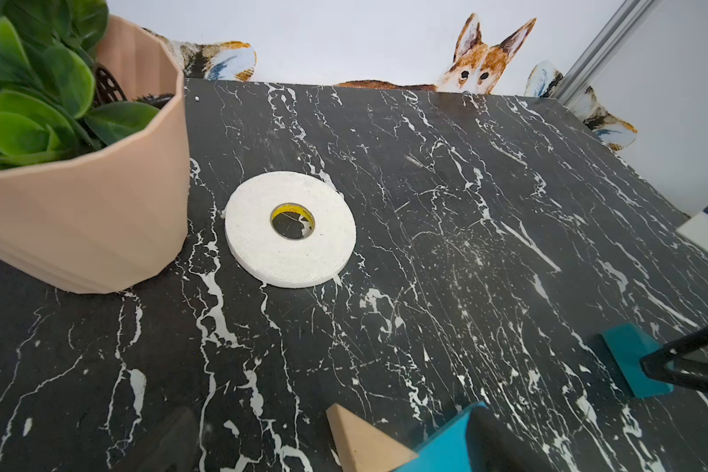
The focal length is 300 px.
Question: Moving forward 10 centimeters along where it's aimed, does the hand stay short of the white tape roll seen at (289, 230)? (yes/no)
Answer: Yes

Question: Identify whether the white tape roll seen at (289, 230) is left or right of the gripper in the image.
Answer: left

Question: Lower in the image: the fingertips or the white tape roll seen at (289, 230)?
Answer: The fingertips

